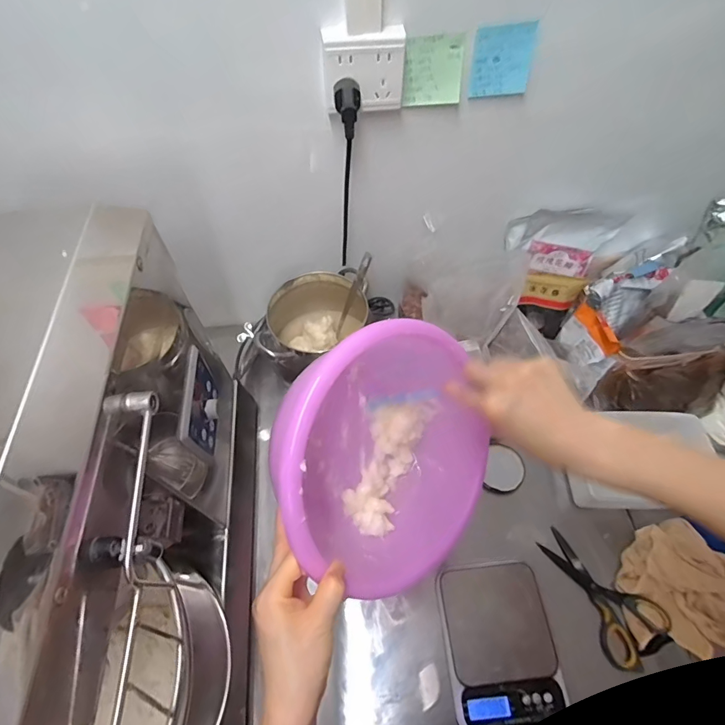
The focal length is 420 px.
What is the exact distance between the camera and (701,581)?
2.007 ft

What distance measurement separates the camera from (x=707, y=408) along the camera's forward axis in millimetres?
781

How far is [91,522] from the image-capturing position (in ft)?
0.991

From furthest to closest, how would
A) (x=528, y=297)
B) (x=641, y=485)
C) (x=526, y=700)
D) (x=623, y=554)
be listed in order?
(x=528, y=297)
(x=623, y=554)
(x=526, y=700)
(x=641, y=485)

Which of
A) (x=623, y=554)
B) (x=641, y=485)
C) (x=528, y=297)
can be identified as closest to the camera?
(x=641, y=485)

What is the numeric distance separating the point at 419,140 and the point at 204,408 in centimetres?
47.5

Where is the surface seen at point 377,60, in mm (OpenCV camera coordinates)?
(17, -349, 488)

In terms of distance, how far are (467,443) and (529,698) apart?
0.365 metres

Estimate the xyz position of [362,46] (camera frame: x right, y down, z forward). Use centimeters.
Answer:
(0.0, -35.6, 47.6)

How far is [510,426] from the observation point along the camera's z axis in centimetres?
35.7

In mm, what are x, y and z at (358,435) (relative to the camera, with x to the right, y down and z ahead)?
(-4, 89, 514)

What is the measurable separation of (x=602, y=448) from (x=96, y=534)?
0.392 metres

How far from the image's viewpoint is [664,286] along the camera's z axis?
0.713 metres

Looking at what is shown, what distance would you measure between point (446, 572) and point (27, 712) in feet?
1.698

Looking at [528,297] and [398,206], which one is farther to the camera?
[528,297]

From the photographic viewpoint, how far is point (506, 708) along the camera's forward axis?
560mm

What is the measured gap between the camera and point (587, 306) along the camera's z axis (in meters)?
0.738

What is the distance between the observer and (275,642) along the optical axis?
32.8cm

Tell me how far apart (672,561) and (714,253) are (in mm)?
473

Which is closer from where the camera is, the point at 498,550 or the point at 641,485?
the point at 641,485

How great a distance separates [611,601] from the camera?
63.3 cm

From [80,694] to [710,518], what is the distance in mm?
472

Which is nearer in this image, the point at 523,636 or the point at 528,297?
the point at 523,636
